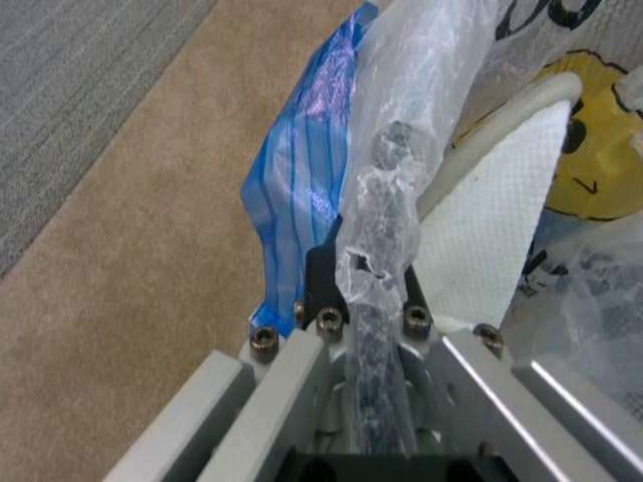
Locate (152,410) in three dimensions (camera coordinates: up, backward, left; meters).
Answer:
(-0.143, -0.369, 0.191)

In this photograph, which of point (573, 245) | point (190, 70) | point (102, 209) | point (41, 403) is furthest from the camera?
point (190, 70)

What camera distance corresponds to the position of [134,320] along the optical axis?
0.409 meters

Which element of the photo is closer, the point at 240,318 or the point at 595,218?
the point at 595,218

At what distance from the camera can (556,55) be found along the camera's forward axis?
0.429 ft

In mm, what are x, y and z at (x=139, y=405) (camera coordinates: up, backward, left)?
(-139, -369, 206)

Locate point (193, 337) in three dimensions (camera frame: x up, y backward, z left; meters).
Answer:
(-0.090, -0.411, 0.159)

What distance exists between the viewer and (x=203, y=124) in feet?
1.860

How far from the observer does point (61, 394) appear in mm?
362

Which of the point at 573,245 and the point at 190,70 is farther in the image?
the point at 190,70

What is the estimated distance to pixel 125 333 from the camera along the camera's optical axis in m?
0.401

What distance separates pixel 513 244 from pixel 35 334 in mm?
500

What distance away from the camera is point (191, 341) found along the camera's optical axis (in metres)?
0.409

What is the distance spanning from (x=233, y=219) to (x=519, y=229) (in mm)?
410

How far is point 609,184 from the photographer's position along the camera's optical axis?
0.148 metres

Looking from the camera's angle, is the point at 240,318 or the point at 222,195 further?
the point at 222,195

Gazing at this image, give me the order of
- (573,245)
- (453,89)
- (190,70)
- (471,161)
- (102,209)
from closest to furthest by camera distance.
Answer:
(453,89), (471,161), (573,245), (102,209), (190,70)

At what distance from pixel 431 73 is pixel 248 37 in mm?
680

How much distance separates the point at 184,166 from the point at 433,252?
1.523ft

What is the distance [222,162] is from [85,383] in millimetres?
296

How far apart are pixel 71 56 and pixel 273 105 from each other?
0.387 metres

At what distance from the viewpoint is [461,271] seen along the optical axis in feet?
0.528

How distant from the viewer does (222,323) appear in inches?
16.71
